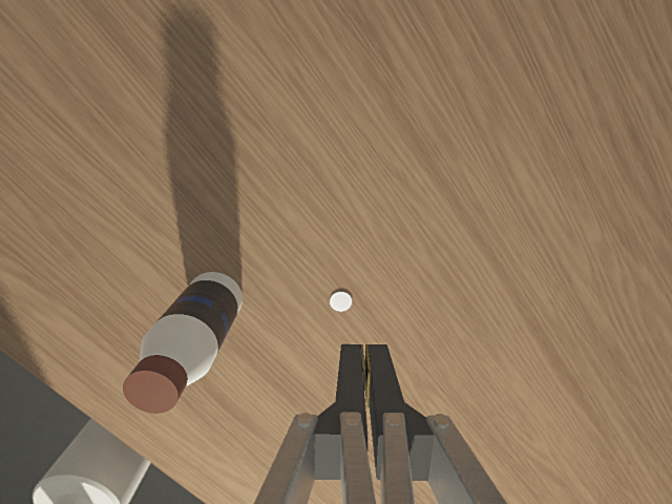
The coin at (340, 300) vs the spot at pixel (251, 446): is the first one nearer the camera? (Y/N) Y
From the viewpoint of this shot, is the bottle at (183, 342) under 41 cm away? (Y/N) Y
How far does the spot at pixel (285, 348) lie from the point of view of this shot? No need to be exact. 31 cm
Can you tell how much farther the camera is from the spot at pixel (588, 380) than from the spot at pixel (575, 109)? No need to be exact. 8 cm
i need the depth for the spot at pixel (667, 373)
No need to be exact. 32 cm
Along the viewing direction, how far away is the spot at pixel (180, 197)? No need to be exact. 26 cm
